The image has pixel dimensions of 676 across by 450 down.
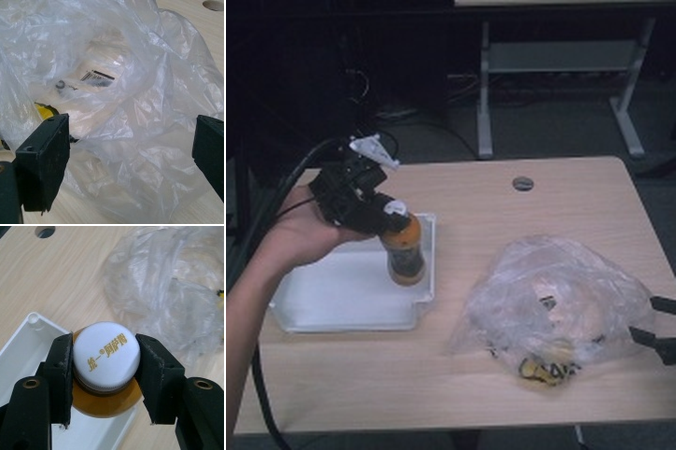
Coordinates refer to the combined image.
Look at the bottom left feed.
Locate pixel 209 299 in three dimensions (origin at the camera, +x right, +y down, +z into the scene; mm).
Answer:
(143, -57, 319)

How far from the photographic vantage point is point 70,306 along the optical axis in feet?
1.29

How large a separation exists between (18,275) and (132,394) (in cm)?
41.3

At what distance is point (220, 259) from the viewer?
42.1cm

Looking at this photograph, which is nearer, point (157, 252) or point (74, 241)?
point (157, 252)

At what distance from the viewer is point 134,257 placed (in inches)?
13.07

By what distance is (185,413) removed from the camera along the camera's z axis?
0.07 metres

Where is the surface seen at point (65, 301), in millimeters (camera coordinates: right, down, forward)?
(-93, -74, 396)

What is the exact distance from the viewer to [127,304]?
1.210 feet

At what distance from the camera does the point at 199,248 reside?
423 mm

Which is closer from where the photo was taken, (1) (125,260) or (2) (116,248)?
(1) (125,260)

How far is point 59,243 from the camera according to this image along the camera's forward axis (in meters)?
0.44

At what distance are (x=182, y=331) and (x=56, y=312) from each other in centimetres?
22.9

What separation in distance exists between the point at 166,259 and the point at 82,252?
7.49 inches

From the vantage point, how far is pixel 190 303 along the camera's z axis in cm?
32.4

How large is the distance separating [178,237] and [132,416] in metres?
0.30

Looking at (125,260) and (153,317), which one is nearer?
(153,317)
